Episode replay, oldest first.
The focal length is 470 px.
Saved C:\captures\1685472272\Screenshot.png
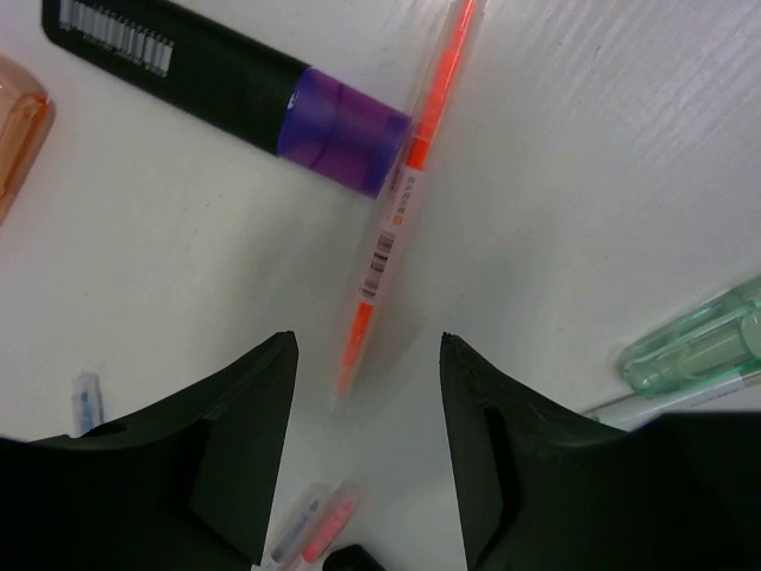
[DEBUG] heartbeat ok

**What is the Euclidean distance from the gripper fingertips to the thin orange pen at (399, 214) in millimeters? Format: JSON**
{"value_mm": 43}

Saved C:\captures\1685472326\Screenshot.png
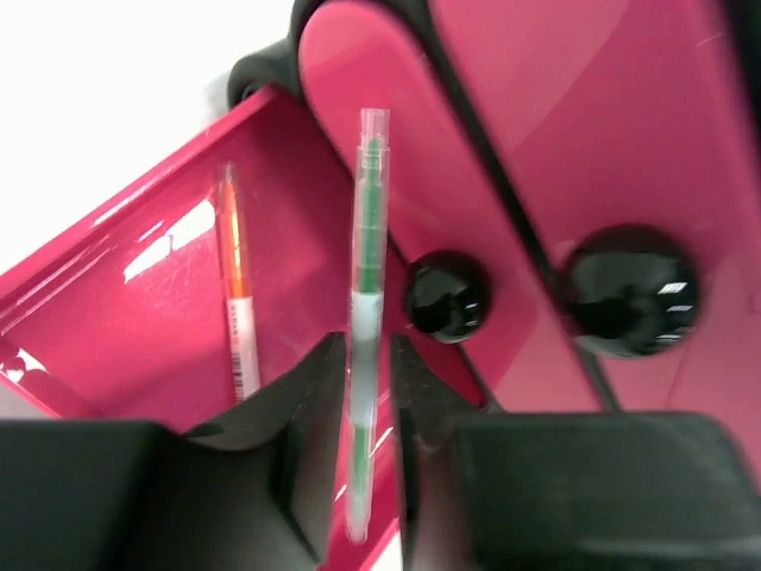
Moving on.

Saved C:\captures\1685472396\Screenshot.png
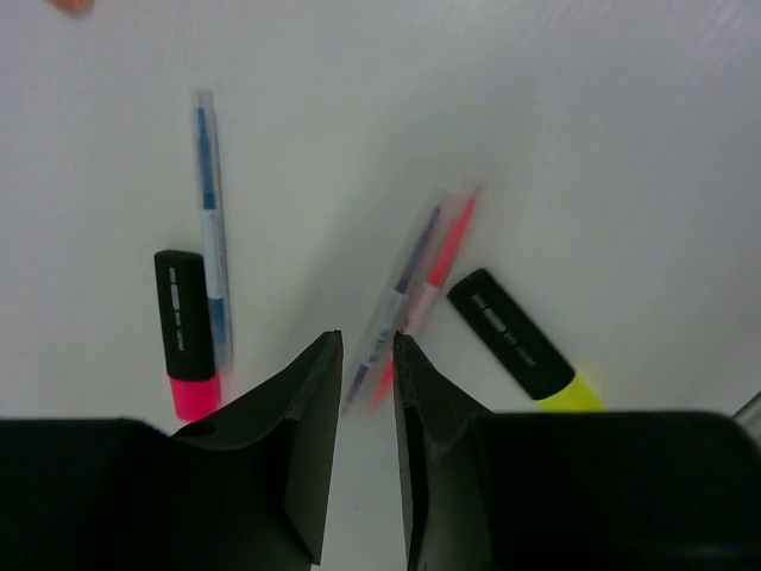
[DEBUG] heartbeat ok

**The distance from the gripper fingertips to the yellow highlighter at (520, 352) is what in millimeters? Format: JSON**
{"value_mm": 105}

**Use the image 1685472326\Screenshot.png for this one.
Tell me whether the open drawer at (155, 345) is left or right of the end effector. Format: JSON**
{"value": "left"}

